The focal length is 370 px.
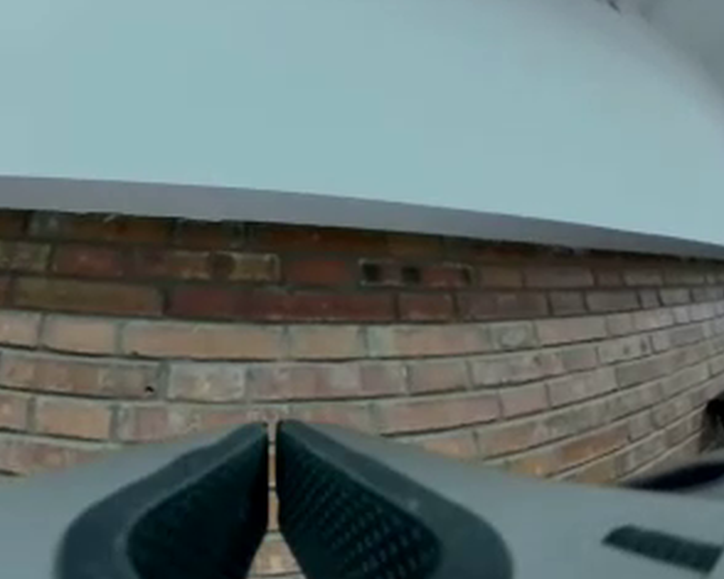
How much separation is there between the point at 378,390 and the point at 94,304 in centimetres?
42.9

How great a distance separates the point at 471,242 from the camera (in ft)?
2.35

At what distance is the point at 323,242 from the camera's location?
1.957 ft

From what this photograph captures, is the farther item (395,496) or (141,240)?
(141,240)

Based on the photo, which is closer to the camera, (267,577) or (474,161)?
(267,577)

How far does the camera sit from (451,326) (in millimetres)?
643

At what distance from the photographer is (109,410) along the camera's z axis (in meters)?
0.40

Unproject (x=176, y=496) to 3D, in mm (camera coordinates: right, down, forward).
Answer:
(-36, 45, 67)

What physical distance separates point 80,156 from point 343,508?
0.47 m

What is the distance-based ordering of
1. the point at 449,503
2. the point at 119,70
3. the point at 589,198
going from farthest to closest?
the point at 589,198, the point at 119,70, the point at 449,503

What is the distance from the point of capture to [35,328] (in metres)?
0.39

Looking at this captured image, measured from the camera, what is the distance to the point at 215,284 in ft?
1.67

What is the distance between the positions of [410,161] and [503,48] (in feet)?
1.74

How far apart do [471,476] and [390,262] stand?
0.56 m

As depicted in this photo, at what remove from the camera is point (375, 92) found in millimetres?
557

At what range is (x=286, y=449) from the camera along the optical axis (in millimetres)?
105

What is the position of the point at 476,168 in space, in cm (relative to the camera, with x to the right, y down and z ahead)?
(18.8, -18.8, 58.3)

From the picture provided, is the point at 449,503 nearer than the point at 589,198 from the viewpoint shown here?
Yes

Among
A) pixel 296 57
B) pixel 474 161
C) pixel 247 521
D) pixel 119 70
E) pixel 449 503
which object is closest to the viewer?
pixel 449 503

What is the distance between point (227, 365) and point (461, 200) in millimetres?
410

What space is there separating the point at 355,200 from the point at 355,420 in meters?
0.31

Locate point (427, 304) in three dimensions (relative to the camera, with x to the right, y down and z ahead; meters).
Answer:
(0.109, 0.025, 0.637)

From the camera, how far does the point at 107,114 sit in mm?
373
